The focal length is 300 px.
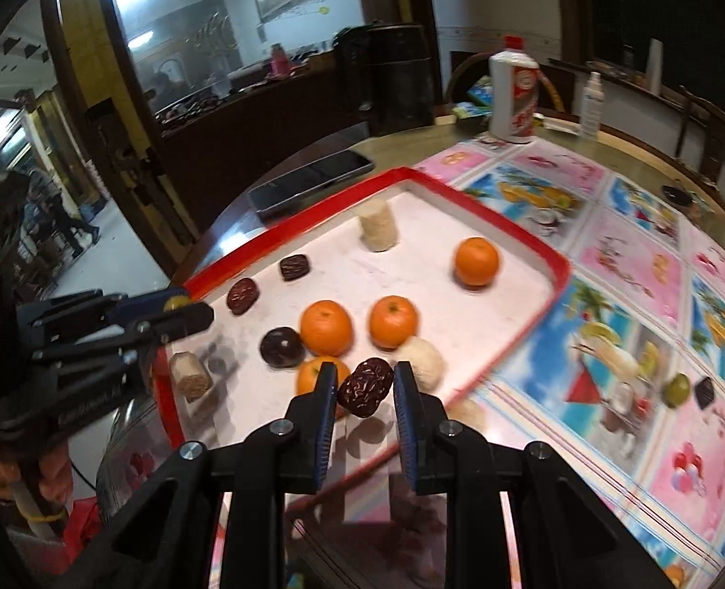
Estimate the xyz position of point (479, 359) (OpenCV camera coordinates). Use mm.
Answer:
(76, 42, 181)

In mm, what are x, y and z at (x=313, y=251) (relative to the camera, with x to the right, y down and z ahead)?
(-45, -39, 271)

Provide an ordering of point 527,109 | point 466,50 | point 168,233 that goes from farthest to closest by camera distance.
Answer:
point 466,50 > point 168,233 > point 527,109

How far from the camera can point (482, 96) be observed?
0.59m

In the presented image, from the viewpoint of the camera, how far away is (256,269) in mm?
264

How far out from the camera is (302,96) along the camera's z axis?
1.05m

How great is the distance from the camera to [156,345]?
11.8 cm

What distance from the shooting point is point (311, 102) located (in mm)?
1094

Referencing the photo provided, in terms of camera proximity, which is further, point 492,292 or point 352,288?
point 352,288

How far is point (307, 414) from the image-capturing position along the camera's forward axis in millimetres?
86

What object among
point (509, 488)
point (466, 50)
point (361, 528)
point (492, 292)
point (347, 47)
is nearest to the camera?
point (509, 488)

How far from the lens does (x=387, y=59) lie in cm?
41.6

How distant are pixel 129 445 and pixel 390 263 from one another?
27.7 cm

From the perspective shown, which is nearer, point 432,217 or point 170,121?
point 432,217

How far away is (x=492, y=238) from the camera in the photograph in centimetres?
24.5

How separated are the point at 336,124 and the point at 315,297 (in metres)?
1.26

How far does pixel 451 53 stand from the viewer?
1353mm

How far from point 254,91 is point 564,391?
1.31 metres

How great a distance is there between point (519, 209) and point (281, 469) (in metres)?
0.32

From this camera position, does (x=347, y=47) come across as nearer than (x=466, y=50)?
Yes

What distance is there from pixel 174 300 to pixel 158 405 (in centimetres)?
7.5

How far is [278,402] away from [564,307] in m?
0.22

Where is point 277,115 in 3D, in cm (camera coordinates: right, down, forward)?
(-35.7, -74.5, 104.8)
